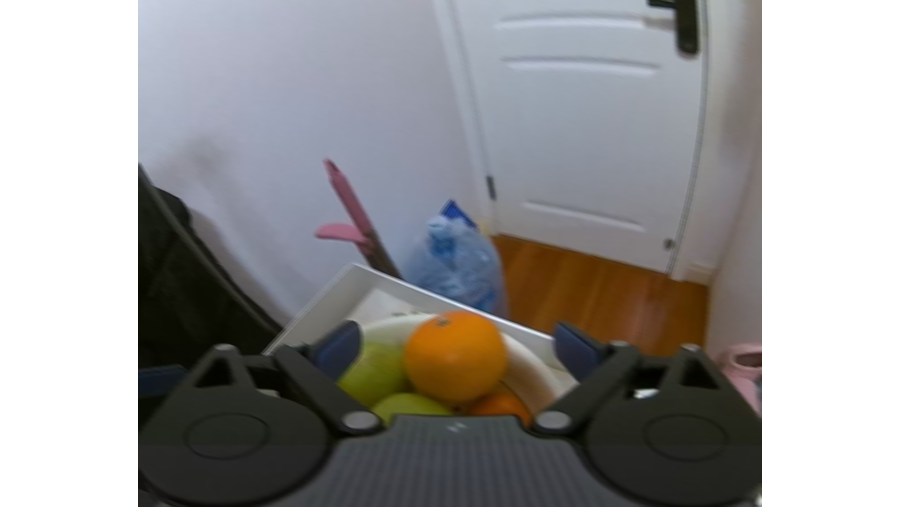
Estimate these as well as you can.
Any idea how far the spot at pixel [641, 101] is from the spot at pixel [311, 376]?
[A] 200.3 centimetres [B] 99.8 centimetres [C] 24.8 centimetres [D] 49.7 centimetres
B
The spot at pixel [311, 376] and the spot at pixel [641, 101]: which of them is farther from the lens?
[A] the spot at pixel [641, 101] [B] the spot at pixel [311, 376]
A
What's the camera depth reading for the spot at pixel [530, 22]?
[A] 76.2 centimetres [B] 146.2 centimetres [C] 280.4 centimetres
A
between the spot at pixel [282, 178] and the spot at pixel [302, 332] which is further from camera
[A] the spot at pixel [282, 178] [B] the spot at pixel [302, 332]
A
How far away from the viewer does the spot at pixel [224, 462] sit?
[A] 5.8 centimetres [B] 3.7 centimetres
B
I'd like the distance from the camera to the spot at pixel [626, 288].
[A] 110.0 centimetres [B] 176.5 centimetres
A
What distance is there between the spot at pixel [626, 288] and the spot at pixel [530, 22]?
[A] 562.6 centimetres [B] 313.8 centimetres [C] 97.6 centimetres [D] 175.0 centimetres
C
